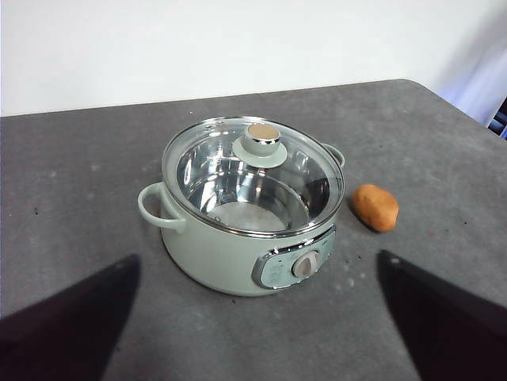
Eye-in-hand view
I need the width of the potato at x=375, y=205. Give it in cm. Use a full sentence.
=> The real-world width of the potato at x=375, y=205 is close to 8.6 cm.
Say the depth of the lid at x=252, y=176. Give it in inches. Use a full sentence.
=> Measured from the camera, the lid at x=252, y=176 is 22.7 in away.
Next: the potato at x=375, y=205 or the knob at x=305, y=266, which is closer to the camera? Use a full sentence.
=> Weighing the potato at x=375, y=205 against the knob at x=305, y=266 for camera distance, the nearer is the knob.
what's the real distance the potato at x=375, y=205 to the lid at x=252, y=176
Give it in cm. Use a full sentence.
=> The straight-line distance between the potato at x=375, y=205 and the lid at x=252, y=176 is 21.0 cm.
